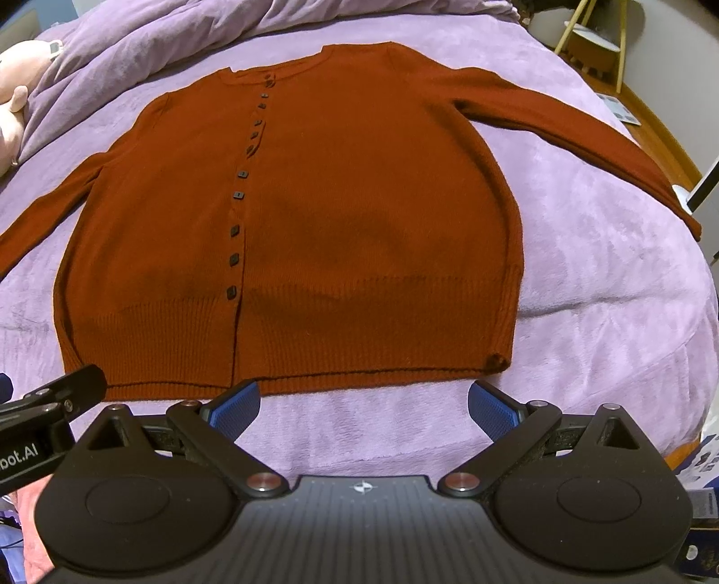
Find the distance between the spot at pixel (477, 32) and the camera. about 471 mm
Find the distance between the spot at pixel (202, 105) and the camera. about 387 mm
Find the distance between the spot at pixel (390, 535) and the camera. about 44 mm
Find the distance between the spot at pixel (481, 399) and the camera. about 116 mm
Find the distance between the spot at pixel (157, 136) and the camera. about 365 mm
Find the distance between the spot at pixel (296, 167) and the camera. about 299 mm
